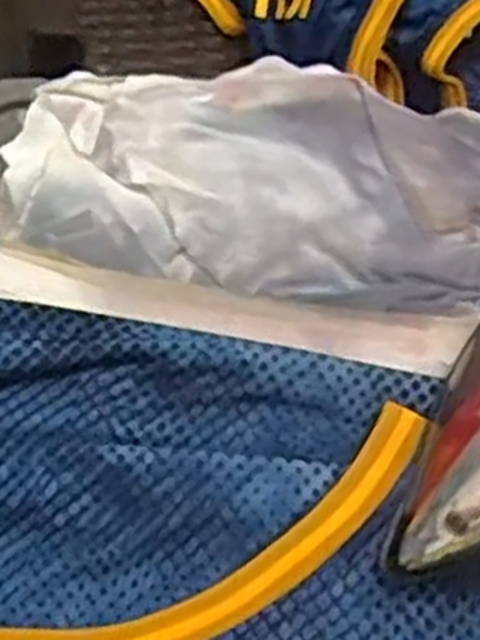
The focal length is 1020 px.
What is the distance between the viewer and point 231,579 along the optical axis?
0.39m

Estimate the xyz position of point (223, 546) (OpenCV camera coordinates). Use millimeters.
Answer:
(-6, 90, 399)

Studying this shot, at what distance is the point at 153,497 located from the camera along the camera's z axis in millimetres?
400

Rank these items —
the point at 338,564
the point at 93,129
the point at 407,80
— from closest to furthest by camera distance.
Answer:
the point at 338,564, the point at 93,129, the point at 407,80

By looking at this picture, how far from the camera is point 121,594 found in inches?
15.59

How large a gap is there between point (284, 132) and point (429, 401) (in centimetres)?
17.4

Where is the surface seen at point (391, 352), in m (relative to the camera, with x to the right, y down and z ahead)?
(0.065, 0.015, 0.448)

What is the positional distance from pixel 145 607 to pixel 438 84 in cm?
53.5

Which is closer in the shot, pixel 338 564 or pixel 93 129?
pixel 338 564

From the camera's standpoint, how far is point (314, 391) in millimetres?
423

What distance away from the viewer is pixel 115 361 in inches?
16.37

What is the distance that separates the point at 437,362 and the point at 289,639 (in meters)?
0.14

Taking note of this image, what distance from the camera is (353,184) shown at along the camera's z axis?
528 mm

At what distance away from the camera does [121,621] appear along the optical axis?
1.285 feet

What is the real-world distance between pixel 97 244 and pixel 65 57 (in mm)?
388

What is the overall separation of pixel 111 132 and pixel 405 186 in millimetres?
150

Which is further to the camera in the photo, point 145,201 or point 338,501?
point 145,201

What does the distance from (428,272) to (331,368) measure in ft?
0.40

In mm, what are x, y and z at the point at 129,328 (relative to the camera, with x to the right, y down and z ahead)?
(-47, 4, 431)

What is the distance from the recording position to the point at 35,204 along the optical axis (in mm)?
514

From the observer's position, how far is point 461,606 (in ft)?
1.31

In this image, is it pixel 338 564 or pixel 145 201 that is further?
pixel 145 201

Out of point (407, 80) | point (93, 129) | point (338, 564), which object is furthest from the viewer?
point (407, 80)
